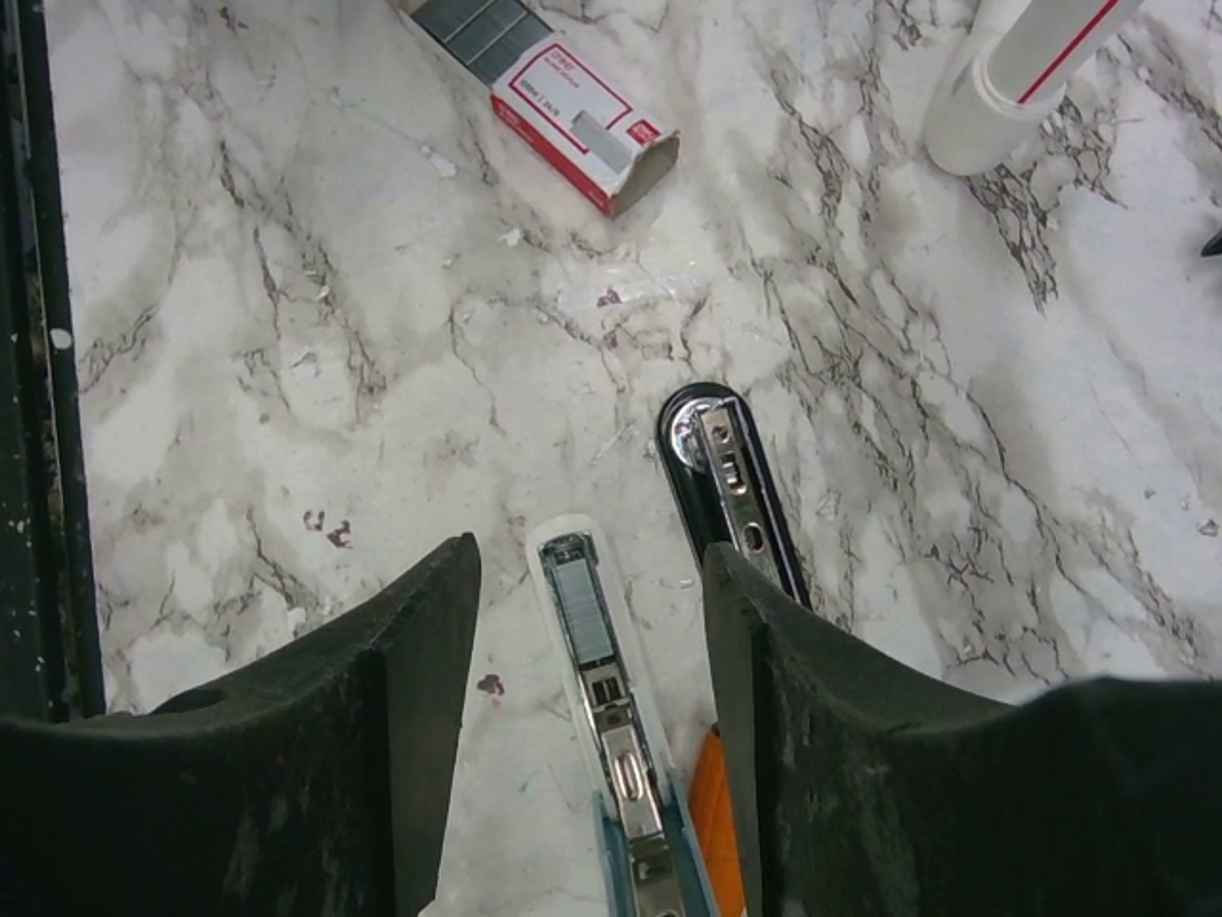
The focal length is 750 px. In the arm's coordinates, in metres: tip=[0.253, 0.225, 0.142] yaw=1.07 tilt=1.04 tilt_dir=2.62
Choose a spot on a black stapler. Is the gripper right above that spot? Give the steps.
Black stapler: pixel (736, 497)
Going straight down, the gripper lands at: (592, 574)
Error right in the image ≈ 0.049 m
Error up in the image ≈ 0.025 m
Image right, in the arm's axes = (cos(yaw), sin(yaw)) = (cos(1.07), sin(1.07)) = (0.480, 0.877)
Image up, in the arm's axes = (-sin(yaw), cos(yaw)) = (-0.877, 0.480)
Move = error right * image right + error up * image up = 0.049 * (0.480, 0.877) + 0.025 * (-0.877, 0.480) = (0.002, 0.055) m
Target = tip + move = (0.253, 0.225) + (0.002, 0.055) = (0.255, 0.280) m
Length of the move = sqrt(0.002^2 + 0.055^2) = 0.055 m
Lined up (within 0.02 m)? 0.055 >= 0.02, so no
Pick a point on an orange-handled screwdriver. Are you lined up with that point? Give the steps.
Orange-handled screwdriver: pixel (711, 805)
Going straight down, the gripper lands at: (592, 574)
Error right in the image ≈ 0.039 m
Error up in the image ≈ -0.077 m
Image right, in the arm's axes = (cos(yaw), sin(yaw)) = (cos(1.07), sin(1.07)) = (0.480, 0.877)
Image up, in the arm's axes = (-sin(yaw), cos(yaw)) = (-0.877, 0.480)
Move = error right * image right + error up * image up = 0.039 * (0.480, 0.877) + (-0.077) * (-0.877, 0.480) = (0.086, -0.003) m
Target = tip + move = (0.253, 0.225) + (0.086, -0.003) = (0.339, 0.222) m
Length of the move = sqrt(0.086^2 + (-0.003)^2) = 0.086 m
Lined up (within 0.02 m)? 0.086 >= 0.02, so no
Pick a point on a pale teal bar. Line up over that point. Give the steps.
Pale teal bar: pixel (602, 709)
Going straight down, the gripper lands at: (592, 574)
Error right in the image ≈ 0.003 m
Error up in the image ≈ -0.044 m
Image right, in the arm's axes = (cos(yaw), sin(yaw)) = (cos(1.07), sin(1.07)) = (0.480, 0.877)
Image up, in the arm's axes = (-sin(yaw), cos(yaw)) = (-0.877, 0.480)
Move = error right * image right + error up * image up = 0.003 * (0.480, 0.877) + (-0.044) * (-0.877, 0.480) = (0.040, -0.018) m
Target = tip + move = (0.253, 0.225) + (0.040, -0.018) = (0.293, 0.207) m
Length of the move = sqrt(0.040^2 + (-0.018)^2) = 0.044 m
Lined up already (within 0.02 m)? 0.044 >= 0.02, so no
